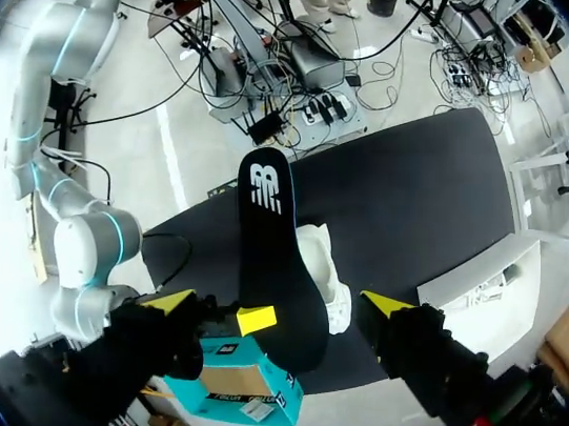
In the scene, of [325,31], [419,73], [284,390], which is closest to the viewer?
[284,390]

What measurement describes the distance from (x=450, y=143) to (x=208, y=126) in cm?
146.1

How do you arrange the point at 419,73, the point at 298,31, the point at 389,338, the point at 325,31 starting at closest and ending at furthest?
the point at 389,338 → the point at 298,31 → the point at 419,73 → the point at 325,31

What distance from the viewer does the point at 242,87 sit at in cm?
100.8

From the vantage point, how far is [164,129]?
1532 mm

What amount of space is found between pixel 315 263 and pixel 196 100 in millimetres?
1576

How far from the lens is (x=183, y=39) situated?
1.484 metres

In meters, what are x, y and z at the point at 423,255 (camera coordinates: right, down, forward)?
(0.352, 0.104, 0.475)

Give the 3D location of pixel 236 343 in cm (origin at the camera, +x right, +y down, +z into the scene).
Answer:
(-13.4, 36.9, 53.9)

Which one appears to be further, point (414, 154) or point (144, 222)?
point (144, 222)

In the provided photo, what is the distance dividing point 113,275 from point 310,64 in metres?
2.517

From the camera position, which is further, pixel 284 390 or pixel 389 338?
pixel 284 390

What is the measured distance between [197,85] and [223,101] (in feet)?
2.298

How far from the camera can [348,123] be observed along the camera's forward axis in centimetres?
113.2

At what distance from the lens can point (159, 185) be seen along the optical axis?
155.5 centimetres

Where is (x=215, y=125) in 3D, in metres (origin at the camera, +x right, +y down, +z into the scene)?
(-0.484, -0.620, 1.428)

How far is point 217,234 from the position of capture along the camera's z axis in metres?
0.589

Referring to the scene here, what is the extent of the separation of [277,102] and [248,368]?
1.286m

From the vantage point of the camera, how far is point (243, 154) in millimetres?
1254

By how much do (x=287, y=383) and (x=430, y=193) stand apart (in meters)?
0.636

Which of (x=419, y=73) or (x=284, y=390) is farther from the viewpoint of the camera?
(x=419, y=73)

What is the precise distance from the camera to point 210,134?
143.5 centimetres

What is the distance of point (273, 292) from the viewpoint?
8.50 inches
